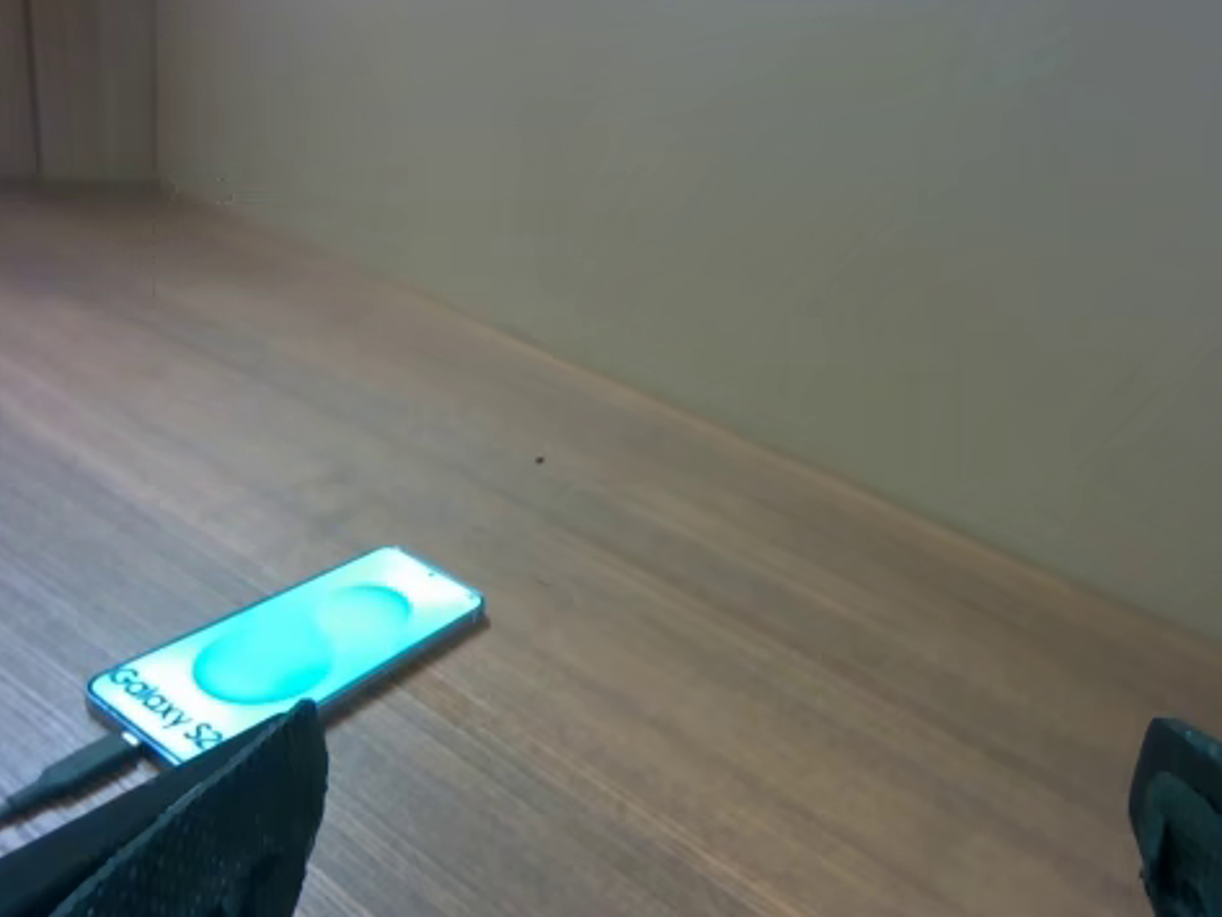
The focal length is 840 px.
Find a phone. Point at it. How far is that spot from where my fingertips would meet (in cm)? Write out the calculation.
Where the fingertips would meet: pixel (728, 757), depth ≈ 9.5 cm
Phone: pixel (293, 649), depth ≈ 34.2 cm
Forward = object depth − fingertip depth = 34.2 − 9.5 = 24.7 cm
Right of the fingertips ≈ -17.9 cm
Down from the fingertips ≈ 4.7 cm
Straight-line distance = √(forward² + right² + down²) = √(24.7² + (-17.9)² + 4.7²) = 30.9 cm
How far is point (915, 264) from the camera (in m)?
0.593
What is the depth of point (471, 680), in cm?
36.3
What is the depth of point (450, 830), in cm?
29.5
